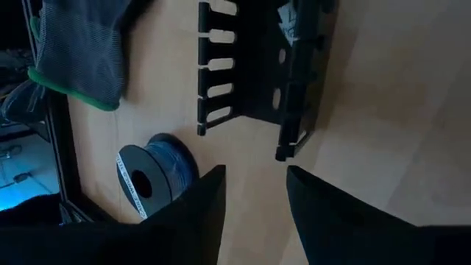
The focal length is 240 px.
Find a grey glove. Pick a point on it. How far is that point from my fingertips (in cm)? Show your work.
Where the fingertips would meet: pixel (259, 176), depth ≈ 11.0 cm
Grey glove: pixel (81, 51), depth ≈ 20.4 cm
Forward = object depth - fingertip depth = 20.4 - 11.0 = 9.4 cm
Right of the fingertips ≈ -14.5 cm
Down from the fingertips ≈ -9.1 cm
Total distance = sqrt(forward^2 + right^2 + down^2) = sqrt(9.4^2 + (-14.5)^2 + (-9.1)^2) = 19.5 cm
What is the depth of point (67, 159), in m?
0.323
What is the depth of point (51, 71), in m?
0.203
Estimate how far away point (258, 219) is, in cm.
18.5
